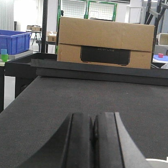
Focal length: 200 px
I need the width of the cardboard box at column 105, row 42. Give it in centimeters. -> 20.9 cm
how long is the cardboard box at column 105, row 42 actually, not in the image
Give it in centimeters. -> 45.5 cm
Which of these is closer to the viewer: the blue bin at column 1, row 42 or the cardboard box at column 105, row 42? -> The cardboard box
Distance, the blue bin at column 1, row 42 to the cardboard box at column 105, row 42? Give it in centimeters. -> 85.4 cm
